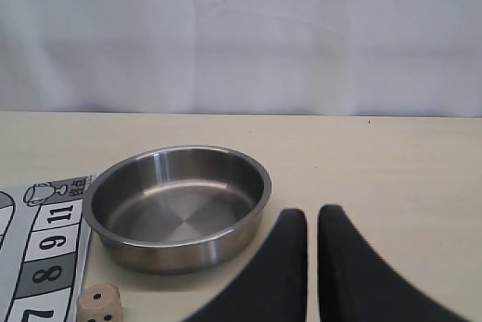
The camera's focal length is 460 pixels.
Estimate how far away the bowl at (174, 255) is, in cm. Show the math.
Actual span ≈ 16.2 cm
Edges: (84, 214), (264, 206)
Span in the image = √((264 − 84)² + (214 − 206)²) = 180 px
Depth = focal length × actual span ÷ span in the image = 460 × 16.2 ÷ 180 = 41.4 cm
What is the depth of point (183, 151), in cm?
53.6
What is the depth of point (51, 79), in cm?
70.6
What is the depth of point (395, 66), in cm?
70.0
